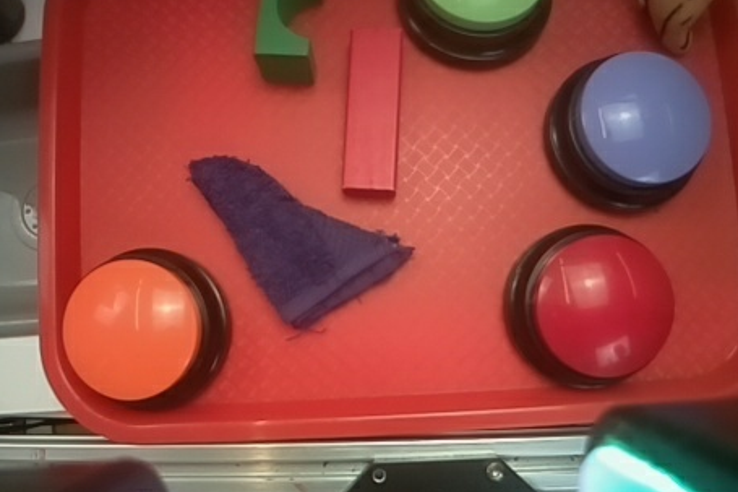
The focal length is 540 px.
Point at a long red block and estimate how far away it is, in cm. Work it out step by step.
Location: (372, 114)
Edge pixels: (368, 191), (376, 27)
Size in pixels = sqrt((376 - 368)**2 + (191 - 27)**2) = 164 px
Physical size ~ 9.2 cm
Distance from the camera = focal length * physical size / size in pixels = 540 * 9.2 / 164 = 30.3 cm
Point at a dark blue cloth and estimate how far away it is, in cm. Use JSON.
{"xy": [289, 239], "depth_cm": 28.5}
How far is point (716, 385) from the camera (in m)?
0.285
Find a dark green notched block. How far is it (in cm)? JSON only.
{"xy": [286, 18], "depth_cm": 29.2}
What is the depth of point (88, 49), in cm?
30.3
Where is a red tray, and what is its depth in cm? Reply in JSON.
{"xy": [454, 319], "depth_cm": 29.1}
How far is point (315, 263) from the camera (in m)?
0.285
